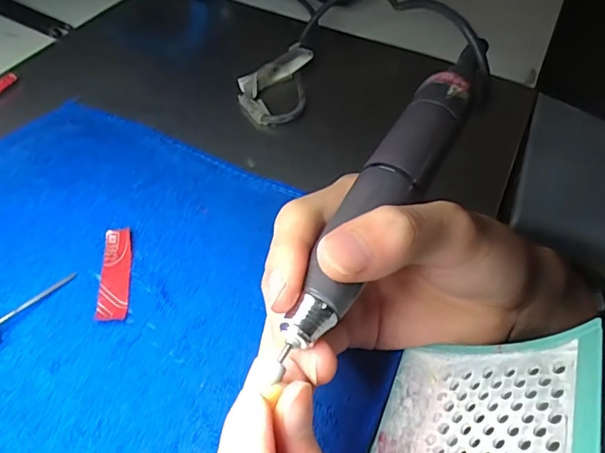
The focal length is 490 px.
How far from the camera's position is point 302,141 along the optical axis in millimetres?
332

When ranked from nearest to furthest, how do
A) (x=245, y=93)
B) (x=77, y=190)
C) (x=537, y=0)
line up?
(x=77, y=190) < (x=245, y=93) < (x=537, y=0)

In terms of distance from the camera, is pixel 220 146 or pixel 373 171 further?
pixel 220 146

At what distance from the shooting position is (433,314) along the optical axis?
226 millimetres

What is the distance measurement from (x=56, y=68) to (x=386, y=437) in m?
0.35

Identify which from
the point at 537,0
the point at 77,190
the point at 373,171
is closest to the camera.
the point at 373,171

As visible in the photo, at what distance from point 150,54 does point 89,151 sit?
0.420 ft

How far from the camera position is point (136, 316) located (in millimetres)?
239

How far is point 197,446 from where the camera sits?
0.20 meters

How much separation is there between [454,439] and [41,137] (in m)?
0.29

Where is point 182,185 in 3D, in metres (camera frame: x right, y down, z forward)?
(-0.072, -0.025, 0.297)

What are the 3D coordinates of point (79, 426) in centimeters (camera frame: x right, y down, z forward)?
(-9.4, 8.4, 20.7)

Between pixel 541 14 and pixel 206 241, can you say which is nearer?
pixel 206 241

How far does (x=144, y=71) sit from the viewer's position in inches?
15.01

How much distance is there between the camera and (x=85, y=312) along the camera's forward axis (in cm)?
23.8

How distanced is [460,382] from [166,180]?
0.20m

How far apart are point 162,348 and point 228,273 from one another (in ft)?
0.17

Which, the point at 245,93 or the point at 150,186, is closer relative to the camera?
the point at 150,186

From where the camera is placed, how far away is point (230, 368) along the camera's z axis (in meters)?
0.23

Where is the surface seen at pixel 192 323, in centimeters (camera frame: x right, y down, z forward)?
(-5.3, 4.7, 24.0)

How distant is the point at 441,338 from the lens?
0.23 metres

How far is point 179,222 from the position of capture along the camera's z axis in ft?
0.91

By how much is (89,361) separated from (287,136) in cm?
18.6
